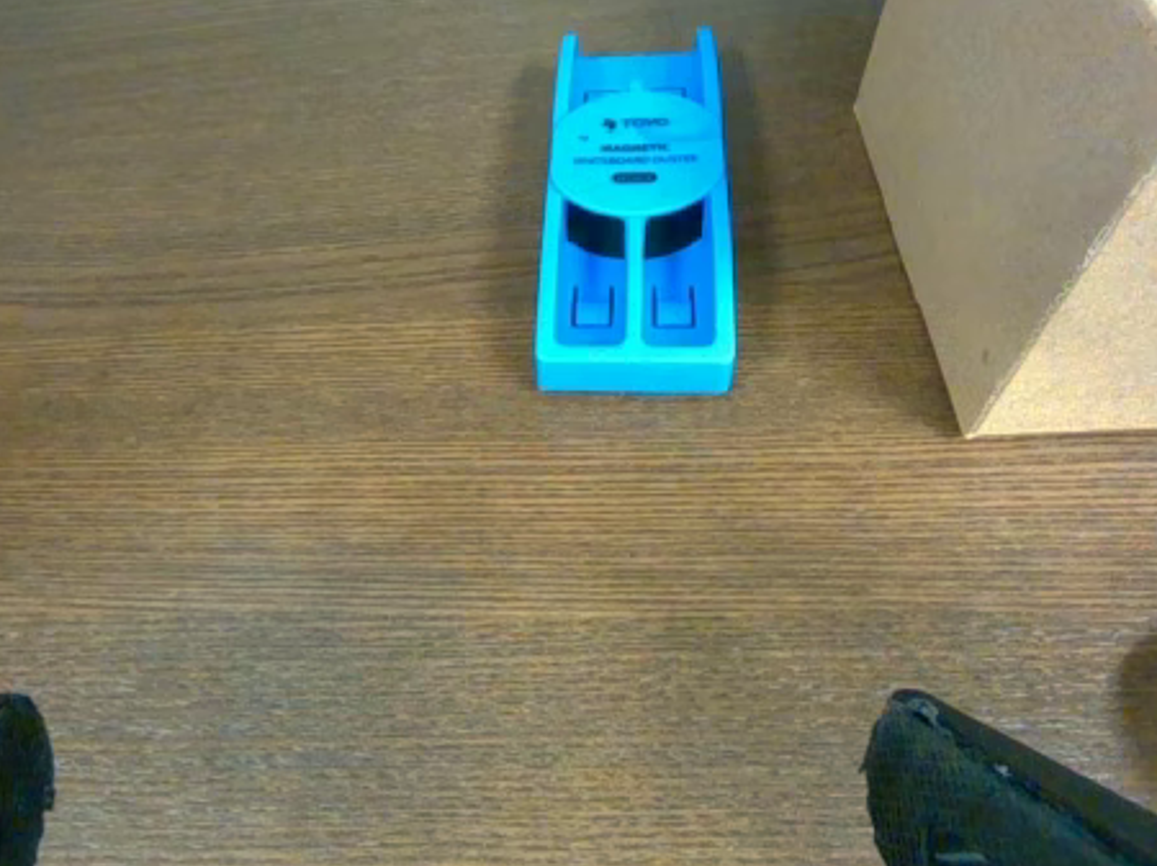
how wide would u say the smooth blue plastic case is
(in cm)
5.2
